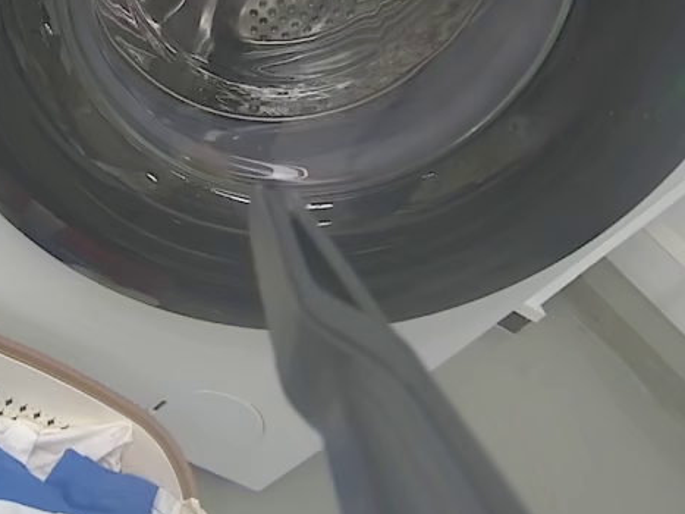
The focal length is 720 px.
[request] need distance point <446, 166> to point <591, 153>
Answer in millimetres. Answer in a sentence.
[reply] The direct distance between point <446, 166> and point <591, 153> works out to 84 millimeters.
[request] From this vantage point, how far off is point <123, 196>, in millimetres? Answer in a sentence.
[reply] The distance from the camera to point <123, 196> comes out to 473 millimeters.
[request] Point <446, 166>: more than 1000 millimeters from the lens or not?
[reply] No
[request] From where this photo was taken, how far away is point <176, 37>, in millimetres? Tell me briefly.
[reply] In camera coordinates, point <176, 37> has a depth of 481 millimeters.
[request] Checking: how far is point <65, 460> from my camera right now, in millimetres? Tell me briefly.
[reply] The scene depth at point <65, 460> is 529 millimeters.
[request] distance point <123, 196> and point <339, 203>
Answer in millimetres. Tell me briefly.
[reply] From point <123, 196> to point <339, 203> it is 150 millimeters.
